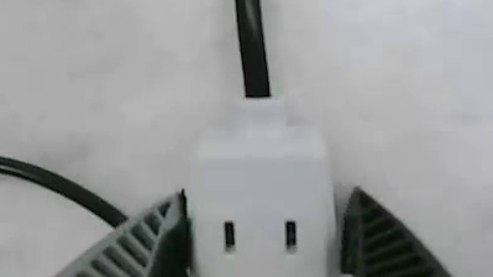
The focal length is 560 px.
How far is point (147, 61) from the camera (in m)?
0.12
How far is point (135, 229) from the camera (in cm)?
10.9
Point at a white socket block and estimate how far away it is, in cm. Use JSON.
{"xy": [258, 192], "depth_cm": 11.0}
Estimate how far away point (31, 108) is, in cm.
13.2
